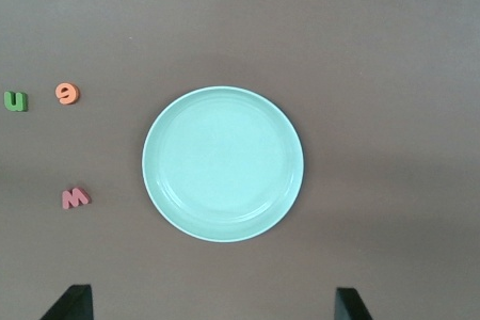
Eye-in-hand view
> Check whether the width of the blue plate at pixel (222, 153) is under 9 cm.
No
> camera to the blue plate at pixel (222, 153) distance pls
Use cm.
52.5 cm
